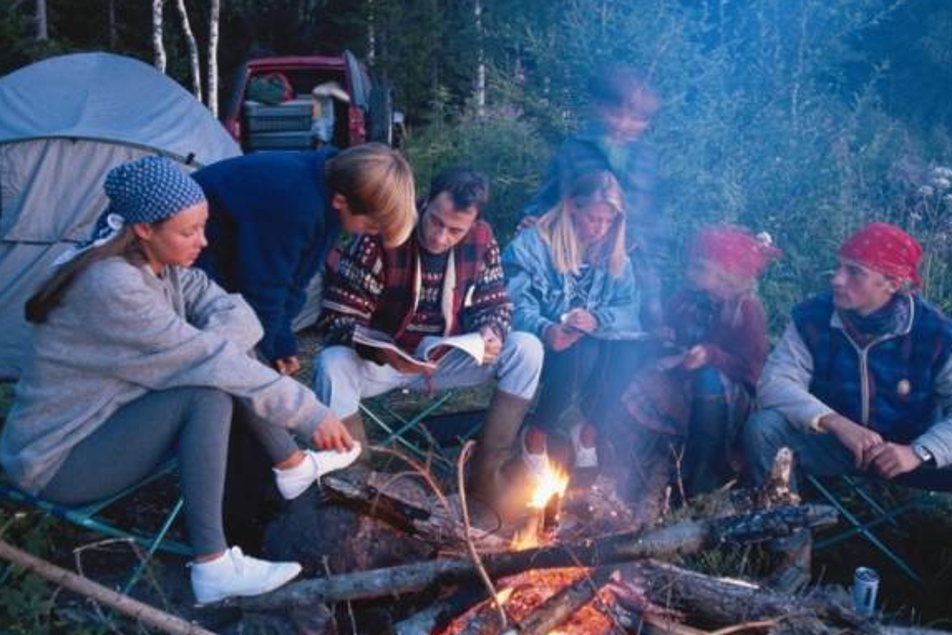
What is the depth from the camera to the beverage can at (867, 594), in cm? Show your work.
Edge pixels: (867, 567), (862, 616)
True span across the view ~ 16.0 cm
Span in pixels = sqrt((867 - 862)**2 + (616 - 567)**2) = 49 px
Focal length ~ 760 px
Distance = focal length * true span / span in pixels = 760 * 16.0 / 49 = 248.2 cm
